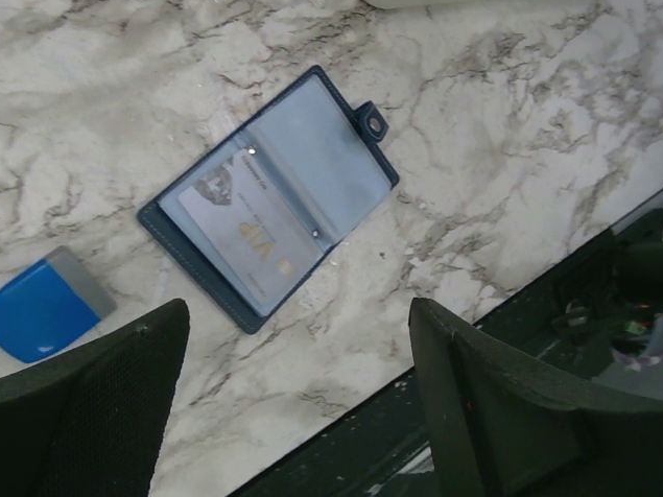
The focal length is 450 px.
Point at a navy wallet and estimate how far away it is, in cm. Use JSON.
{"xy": [253, 215], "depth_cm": 28.2}
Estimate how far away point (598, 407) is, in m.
0.057
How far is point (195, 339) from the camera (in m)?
0.278
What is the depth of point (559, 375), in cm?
8.5
